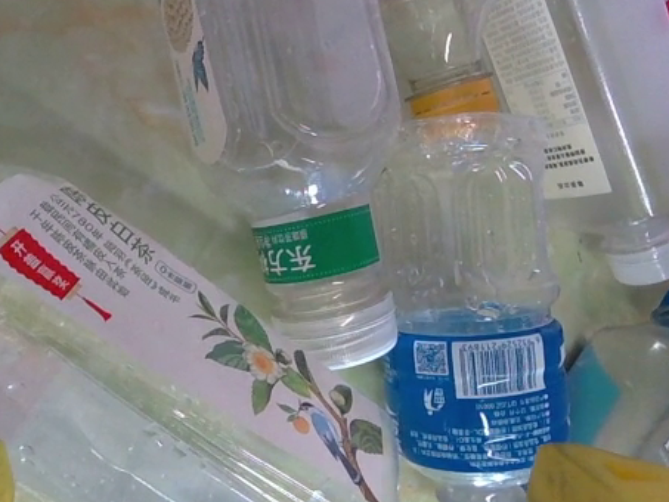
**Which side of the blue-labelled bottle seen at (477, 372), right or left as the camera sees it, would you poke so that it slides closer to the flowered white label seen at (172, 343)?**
right

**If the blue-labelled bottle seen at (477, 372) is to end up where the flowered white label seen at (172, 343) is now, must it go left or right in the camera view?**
left

